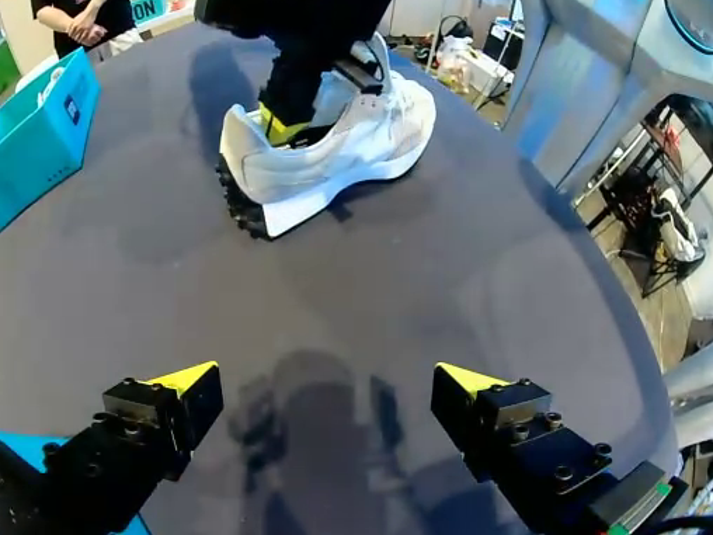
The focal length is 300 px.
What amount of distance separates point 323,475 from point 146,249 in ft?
0.914

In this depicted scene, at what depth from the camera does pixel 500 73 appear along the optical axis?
5.539ft

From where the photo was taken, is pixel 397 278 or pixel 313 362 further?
pixel 397 278

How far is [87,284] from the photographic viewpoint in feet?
0.750

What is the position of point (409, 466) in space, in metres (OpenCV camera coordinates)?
(0.047, 0.163, 0.201)

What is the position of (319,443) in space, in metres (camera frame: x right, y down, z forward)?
(-0.026, 0.139, 0.204)

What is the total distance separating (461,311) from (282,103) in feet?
0.778

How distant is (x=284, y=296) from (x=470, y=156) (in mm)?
307

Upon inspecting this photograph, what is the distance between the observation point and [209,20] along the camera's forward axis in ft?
0.313

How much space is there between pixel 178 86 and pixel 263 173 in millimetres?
406

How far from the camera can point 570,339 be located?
26.4 centimetres

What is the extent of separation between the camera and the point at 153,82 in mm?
417

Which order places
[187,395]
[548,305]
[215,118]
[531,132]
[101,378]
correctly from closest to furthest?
[187,395] → [101,378] → [548,305] → [215,118] → [531,132]

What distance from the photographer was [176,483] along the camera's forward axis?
0.543 ft

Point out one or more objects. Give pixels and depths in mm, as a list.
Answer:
- shoe [345, 150]: 248 mm

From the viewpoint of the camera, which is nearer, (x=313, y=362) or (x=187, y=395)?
(x=187, y=395)

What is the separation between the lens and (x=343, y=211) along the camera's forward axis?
11.94 inches

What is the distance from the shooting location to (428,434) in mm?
215
